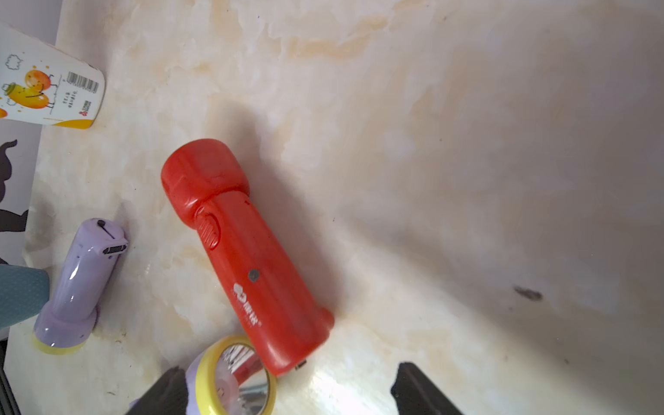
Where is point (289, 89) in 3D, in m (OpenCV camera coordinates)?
(-0.027, -0.066, 0.176)

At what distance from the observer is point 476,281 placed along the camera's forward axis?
128 mm

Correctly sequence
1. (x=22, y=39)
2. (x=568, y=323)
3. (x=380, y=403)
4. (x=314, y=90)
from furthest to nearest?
(x=22, y=39) → (x=314, y=90) → (x=380, y=403) → (x=568, y=323)

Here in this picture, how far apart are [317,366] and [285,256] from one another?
0.059 m

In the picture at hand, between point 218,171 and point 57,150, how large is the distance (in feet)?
1.113

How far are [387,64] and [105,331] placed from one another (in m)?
0.322

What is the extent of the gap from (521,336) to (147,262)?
0.254 metres

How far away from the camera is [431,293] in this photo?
135mm

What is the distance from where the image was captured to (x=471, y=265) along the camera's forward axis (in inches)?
5.09

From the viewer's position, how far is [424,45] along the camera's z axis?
0.145 m

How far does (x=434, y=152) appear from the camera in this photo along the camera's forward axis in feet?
0.456

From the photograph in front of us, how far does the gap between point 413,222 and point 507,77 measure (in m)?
0.065

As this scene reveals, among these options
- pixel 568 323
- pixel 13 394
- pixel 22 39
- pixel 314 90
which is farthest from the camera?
pixel 13 394

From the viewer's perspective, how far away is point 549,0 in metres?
0.126

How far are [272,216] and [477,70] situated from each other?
12.0 centimetres

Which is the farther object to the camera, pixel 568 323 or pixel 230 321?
pixel 230 321

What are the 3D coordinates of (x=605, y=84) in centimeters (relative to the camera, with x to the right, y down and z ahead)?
(9.4, -4.0, 11.8)

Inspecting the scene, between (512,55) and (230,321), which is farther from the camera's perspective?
(230,321)

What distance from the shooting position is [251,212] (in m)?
0.153

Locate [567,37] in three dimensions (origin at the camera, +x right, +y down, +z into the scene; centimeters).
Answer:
(8.5, -5.8, 12.3)

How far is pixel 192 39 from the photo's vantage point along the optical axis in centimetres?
22.1

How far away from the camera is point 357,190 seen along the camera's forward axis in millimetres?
153
